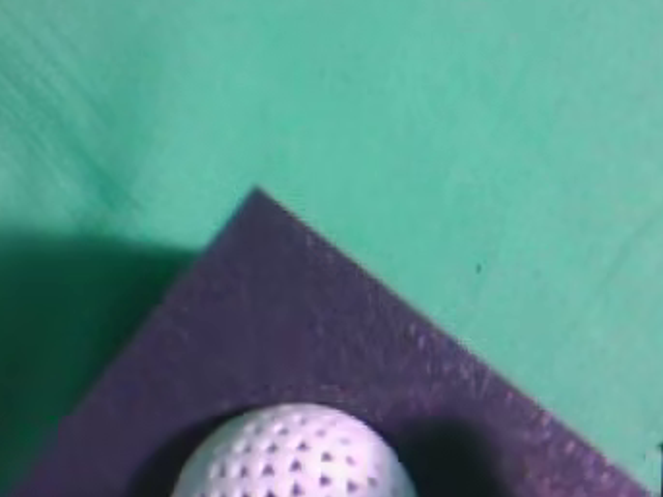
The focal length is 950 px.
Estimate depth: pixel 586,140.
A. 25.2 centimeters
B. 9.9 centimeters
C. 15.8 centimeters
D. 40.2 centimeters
A
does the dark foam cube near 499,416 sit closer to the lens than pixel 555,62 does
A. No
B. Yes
B
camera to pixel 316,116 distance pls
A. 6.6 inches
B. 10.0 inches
B
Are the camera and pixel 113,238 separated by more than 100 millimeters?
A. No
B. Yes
B
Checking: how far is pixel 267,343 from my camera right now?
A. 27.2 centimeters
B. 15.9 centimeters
B
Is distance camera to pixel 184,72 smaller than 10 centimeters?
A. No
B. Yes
A
